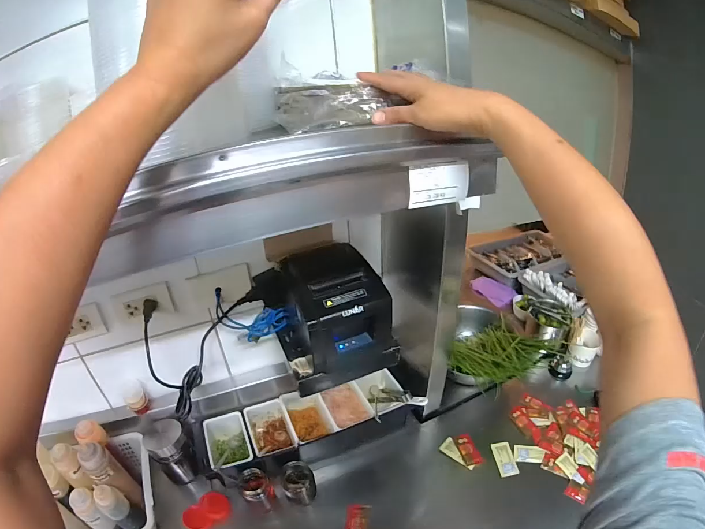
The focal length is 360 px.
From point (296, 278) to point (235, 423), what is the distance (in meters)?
0.408

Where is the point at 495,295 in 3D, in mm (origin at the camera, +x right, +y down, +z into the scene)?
(513, 103, 1205)

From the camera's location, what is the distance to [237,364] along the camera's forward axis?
0.731 metres

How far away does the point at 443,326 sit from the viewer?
0.647m

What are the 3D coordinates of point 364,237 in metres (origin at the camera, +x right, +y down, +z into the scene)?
(0.025, -0.056, 0.729)

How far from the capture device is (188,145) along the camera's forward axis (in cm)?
29.7

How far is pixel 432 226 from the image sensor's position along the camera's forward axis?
2.449 feet

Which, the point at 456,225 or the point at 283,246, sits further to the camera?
the point at 283,246

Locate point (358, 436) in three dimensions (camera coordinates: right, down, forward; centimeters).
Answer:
(1.7, 38.3, 73.1)

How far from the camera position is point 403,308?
2.612 feet

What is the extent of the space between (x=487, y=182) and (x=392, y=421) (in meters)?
0.578

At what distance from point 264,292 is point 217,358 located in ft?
0.631

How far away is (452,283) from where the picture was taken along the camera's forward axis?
0.614 m

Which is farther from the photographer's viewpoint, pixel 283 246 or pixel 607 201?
pixel 283 246

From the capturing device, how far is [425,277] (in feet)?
2.587

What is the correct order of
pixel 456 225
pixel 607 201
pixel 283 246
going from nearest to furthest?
pixel 607 201, pixel 456 225, pixel 283 246

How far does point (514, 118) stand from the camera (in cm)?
25.9

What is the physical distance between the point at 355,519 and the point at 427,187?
60.1cm

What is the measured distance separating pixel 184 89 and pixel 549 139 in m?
0.262

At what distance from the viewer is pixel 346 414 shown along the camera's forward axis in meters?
0.723

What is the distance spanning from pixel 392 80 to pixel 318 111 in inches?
3.42

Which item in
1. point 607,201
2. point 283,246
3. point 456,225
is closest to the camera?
point 607,201
